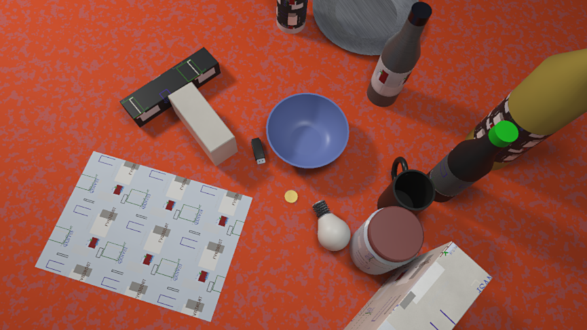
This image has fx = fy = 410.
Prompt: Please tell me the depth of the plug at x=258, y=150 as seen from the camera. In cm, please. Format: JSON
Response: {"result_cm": 73.7}

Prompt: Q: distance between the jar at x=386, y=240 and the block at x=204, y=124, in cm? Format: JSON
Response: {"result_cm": 35.0}

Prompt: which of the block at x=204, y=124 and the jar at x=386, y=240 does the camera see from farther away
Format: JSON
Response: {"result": "block"}

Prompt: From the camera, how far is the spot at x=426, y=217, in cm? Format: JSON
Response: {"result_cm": 71.8}

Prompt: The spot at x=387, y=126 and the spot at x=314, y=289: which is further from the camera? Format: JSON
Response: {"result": "spot at x=387, y=126"}

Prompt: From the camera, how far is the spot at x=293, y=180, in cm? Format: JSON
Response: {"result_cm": 73.1}

